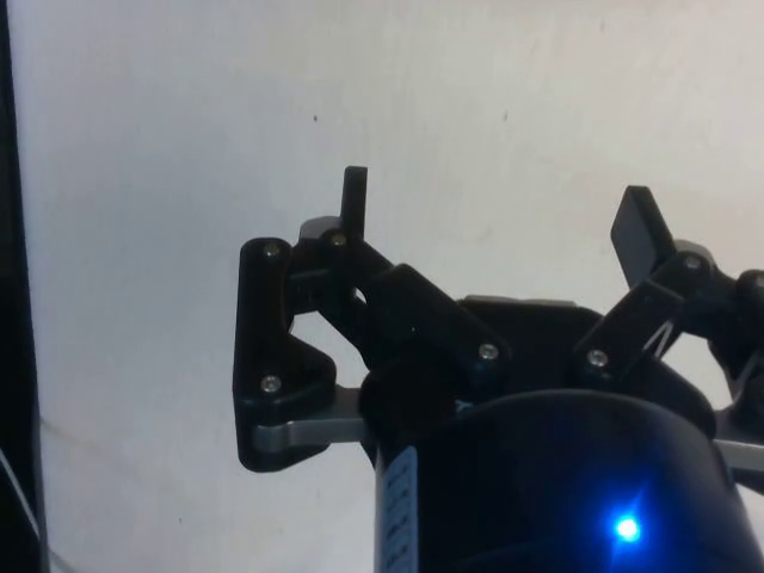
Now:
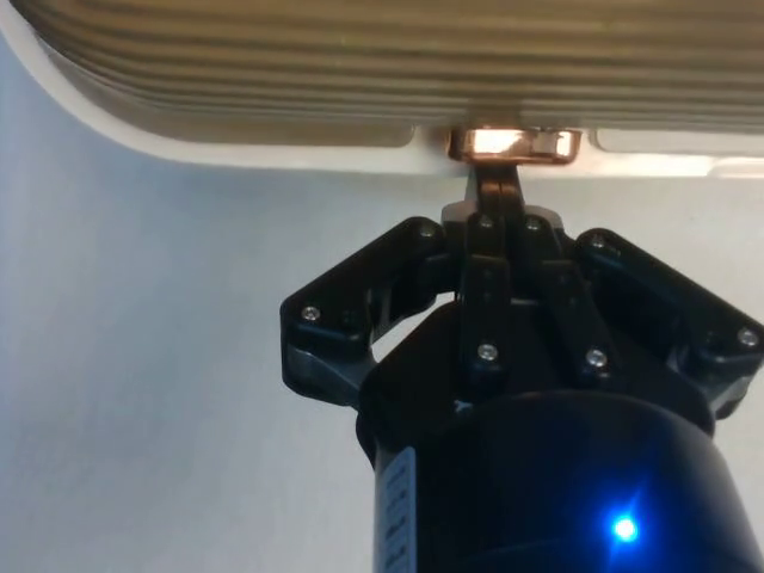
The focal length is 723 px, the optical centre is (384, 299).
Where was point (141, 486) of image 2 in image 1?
[176, 266]
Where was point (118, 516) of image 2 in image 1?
[156, 293]
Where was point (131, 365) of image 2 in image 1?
[160, 145]
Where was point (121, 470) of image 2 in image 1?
[156, 250]
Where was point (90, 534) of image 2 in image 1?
[130, 309]
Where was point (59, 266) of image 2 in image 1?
[81, 38]
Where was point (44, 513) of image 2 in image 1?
[86, 289]
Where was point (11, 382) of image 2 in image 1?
[43, 160]
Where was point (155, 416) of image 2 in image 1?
[186, 197]
